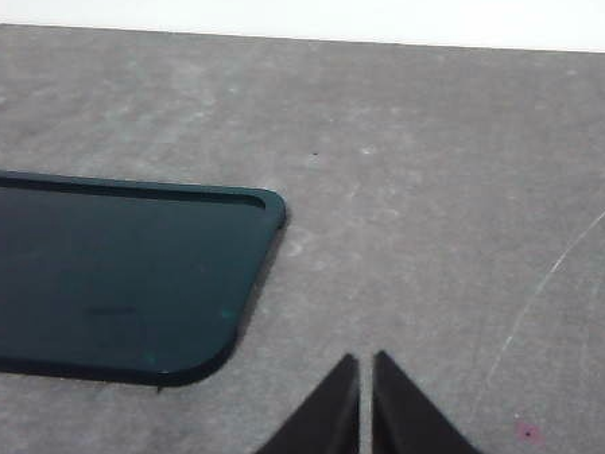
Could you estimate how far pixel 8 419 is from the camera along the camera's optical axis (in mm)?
264

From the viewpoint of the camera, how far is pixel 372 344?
291mm

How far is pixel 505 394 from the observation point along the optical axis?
26.0 cm

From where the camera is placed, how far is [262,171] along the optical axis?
1.445 feet

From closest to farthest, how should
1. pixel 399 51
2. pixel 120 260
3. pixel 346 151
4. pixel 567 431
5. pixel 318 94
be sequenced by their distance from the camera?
pixel 567 431, pixel 120 260, pixel 346 151, pixel 318 94, pixel 399 51

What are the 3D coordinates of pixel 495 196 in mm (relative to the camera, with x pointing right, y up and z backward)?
(130, 21, -401)

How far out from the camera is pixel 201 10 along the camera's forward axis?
0.708 m

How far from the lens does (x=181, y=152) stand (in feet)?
1.536

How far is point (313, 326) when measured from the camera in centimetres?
30.3

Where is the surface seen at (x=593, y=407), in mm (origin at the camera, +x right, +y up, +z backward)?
(125, -78, -252)

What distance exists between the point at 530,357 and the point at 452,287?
60 millimetres

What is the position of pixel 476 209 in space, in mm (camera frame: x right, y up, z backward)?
(114, 12, -389)

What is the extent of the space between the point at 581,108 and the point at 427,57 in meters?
0.185

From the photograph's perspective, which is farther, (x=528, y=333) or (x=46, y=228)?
(x=46, y=228)

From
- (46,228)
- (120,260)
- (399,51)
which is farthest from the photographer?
(399,51)

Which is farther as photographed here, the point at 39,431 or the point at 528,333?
the point at 528,333

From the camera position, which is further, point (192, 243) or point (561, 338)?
point (192, 243)

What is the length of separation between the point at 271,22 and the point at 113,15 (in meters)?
0.185

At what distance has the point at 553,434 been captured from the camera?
0.242 meters

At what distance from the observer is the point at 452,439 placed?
0.277ft

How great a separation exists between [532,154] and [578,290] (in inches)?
6.48

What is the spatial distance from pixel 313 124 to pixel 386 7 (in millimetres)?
238

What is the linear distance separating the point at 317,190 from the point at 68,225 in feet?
0.511
